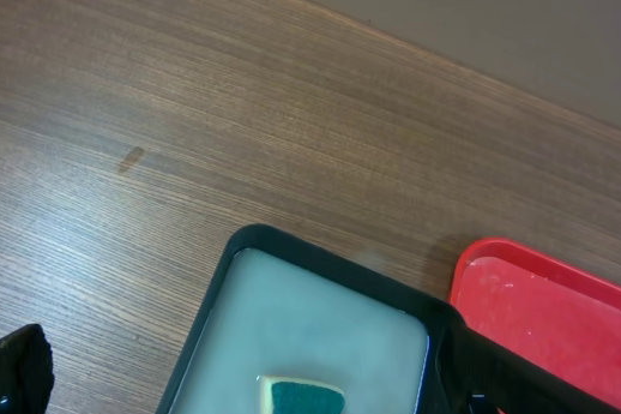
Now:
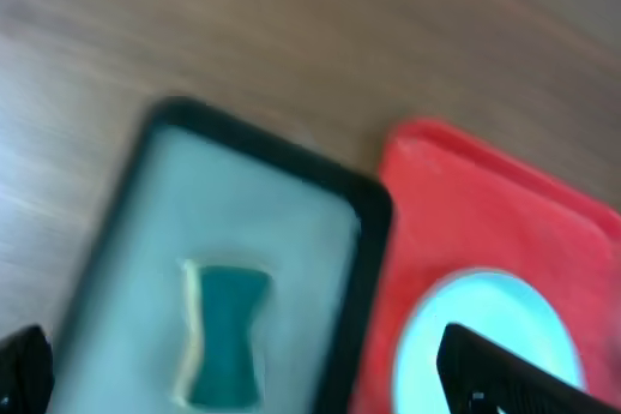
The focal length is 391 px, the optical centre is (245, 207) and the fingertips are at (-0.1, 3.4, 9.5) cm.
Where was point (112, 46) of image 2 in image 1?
[210, 181]
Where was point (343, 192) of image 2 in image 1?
[411, 310]
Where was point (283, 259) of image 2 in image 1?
[355, 377]
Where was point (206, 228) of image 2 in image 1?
[281, 344]
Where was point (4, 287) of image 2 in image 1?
[101, 390]
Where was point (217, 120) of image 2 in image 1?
[290, 244]
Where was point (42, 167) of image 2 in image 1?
[144, 284]
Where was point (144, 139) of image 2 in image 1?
[227, 261]
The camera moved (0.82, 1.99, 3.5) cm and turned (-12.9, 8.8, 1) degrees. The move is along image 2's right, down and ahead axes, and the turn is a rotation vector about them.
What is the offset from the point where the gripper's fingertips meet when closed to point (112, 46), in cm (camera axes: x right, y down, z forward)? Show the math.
Match in image 1: (210, 181)
Lens distortion: small
Without the rotation = (210, 181) rotated by (12.9, -8.8, -1) degrees = (144, 89)
Shift in y = 89 - 46 = 43 px
Pixels from centre = 89 - 207 = -118 px
Depth = (focal length * move down - pixels from centre * move ahead) / shift = (391 * 1.99 - (-118) * 3.5) / 43 = (778.09 - (-413)) / 43 = 1191.09 / 43 = 27.7 cm
Right of the camera = (x - centre x) * depth / focal length = (112 - 245) * 27.7 / 391 = -9.4 cm
Down from the camera = (y - centre y) * depth / focal length = (46 - 207) * 27.7 / 391 = -11.4 cm
Offset = (right, down, depth) - fingertips = (-9.4, -11.4, 27.7) - (-0.1, 3.4, 9.5) = (-9.3, -14.8, 18.2) cm
Between the fingers? no
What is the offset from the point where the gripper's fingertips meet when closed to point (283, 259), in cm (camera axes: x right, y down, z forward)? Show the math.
Match in image 1: (355, 377)
Lens distortion: small, but there's too little parallax to triangulate reliably
Estimated depth ~ 28.8 cm
Right of the camera = (x - centre x) * depth / focal length = (283 - 245) * 28.8 / 391 = 2.8 cm
Down from the camera = (y - centre y) * depth / focal length = (259 - 207) * 28.8 / 391 = 3.8 cm
Offset = (right, down, depth) - fingertips = (2.8, 3.8, 28.8) - (-0.1, 3.4, 9.5) = (2.9, 0.4, 19.3) cm
Between the fingers? no
